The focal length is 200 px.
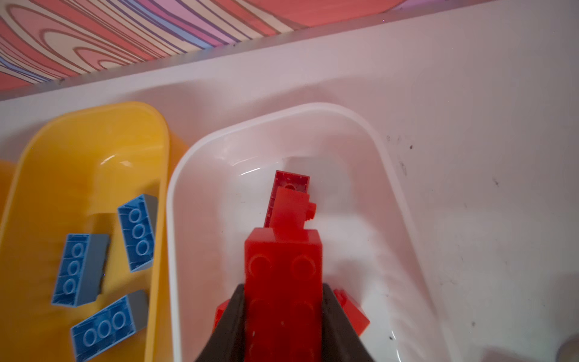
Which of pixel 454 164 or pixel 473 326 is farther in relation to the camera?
pixel 454 164

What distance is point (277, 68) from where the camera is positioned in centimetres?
24.6

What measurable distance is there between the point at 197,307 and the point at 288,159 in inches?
5.52

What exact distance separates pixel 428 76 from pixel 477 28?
0.233 feet

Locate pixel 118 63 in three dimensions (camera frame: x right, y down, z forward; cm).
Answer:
(-25.1, -17.0, 31.7)

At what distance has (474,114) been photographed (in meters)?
0.19

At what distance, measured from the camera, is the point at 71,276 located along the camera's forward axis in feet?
0.68

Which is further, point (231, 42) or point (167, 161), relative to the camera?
point (231, 42)

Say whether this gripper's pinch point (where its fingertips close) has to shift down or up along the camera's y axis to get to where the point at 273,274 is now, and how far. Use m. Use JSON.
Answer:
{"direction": "up", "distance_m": 0.021}

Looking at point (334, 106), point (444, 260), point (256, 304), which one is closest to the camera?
point (256, 304)

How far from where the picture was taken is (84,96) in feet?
0.98

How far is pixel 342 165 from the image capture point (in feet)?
0.64

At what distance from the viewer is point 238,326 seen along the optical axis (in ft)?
0.21

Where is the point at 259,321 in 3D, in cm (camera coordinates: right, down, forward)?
(-0.6, 4.3, 6.6)

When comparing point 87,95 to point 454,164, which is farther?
point 87,95

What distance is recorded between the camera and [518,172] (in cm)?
17.5

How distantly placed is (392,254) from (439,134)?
125mm

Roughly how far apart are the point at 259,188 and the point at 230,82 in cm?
13.7

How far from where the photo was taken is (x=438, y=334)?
112mm

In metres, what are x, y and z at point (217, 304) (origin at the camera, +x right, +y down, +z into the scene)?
(-0.052, 0.099, 0.172)

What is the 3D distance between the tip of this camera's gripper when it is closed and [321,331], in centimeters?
3.1

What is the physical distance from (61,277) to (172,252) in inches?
6.31

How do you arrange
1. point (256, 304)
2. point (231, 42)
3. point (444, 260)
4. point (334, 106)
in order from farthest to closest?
1. point (231, 42)
2. point (444, 260)
3. point (334, 106)
4. point (256, 304)

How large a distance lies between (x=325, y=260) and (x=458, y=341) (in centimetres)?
11.2

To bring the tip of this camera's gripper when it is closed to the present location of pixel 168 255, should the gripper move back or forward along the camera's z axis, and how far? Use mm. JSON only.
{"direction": "forward", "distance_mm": 52}

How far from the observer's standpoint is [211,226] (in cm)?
19.1

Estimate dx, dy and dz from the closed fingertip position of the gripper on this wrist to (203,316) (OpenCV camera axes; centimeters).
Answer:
(-5.6, 4.8, 6.0)
